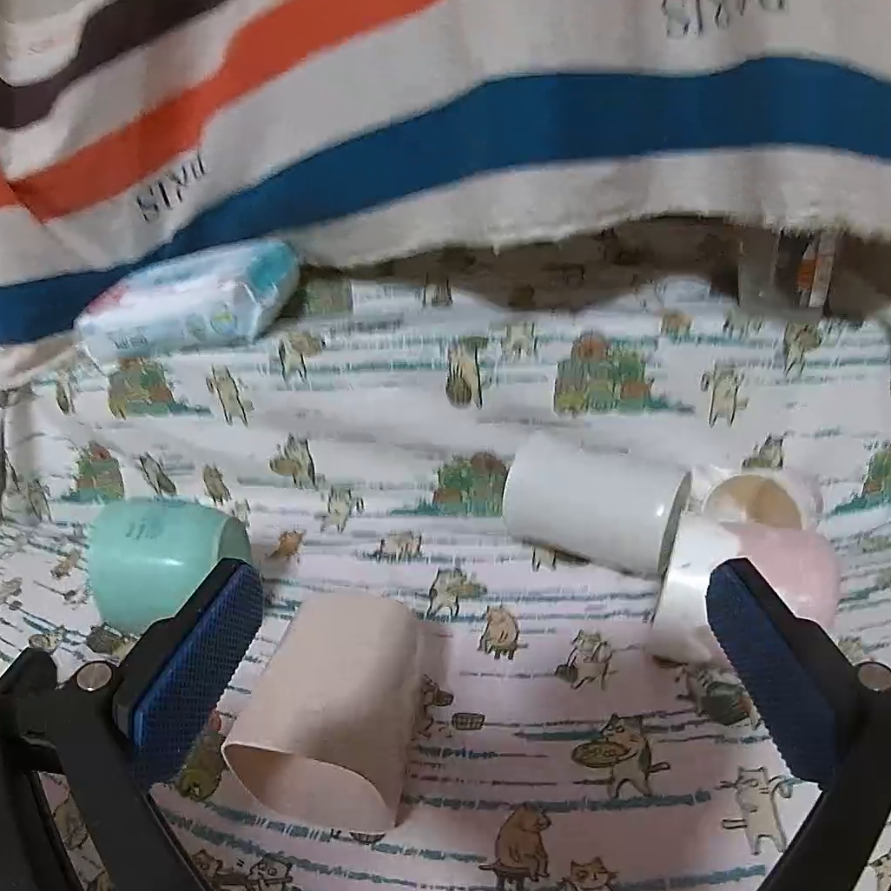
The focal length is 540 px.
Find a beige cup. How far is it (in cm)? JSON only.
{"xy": [320, 740], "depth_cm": 16.4}
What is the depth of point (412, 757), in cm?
22.1
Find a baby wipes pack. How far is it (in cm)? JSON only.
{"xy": [219, 297], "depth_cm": 37.5}
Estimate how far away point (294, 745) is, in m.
0.16
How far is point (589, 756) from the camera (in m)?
0.21
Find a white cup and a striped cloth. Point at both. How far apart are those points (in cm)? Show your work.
White cup: pixel (610, 509), depth ≈ 32.6 cm
Striped cloth: pixel (364, 42), depth ≈ 32.6 cm
Gap across the image ≈ 37.8 cm
Depth gap = 32.6 − 32.6 = 0.0 cm
Total distance = √(gap across the image² + depth gap²) = √(37.8² + 0.0²) = 37.8 cm
